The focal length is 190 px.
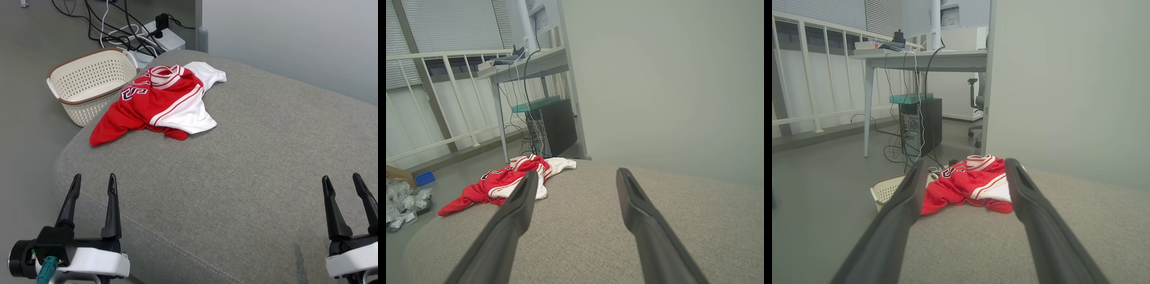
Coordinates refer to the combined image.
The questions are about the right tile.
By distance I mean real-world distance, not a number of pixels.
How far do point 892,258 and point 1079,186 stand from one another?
53.0 cm

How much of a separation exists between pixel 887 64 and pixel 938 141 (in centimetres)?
88.2

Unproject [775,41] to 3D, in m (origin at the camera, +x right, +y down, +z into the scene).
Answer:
(-1.498, -0.811, 1.562)

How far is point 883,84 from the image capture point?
2738mm

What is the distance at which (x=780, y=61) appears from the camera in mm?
1609

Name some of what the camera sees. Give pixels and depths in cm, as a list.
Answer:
- garment [970,185]: 40.3 cm

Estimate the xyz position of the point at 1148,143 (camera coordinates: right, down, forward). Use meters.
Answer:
(0.679, 0.004, 0.651)

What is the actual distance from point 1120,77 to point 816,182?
163.1 centimetres

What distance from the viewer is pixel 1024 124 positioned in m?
0.861

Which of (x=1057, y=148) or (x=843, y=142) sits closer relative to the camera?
(x=1057, y=148)

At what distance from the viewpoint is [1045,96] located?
0.790m

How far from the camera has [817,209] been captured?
37.17 inches

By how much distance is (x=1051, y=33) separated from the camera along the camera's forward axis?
2.386ft

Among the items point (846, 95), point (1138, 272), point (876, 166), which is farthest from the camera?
point (846, 95)

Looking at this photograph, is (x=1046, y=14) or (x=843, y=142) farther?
(x=843, y=142)

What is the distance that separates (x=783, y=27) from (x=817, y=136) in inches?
37.93

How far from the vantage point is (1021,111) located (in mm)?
855

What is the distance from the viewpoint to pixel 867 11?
2.417 metres
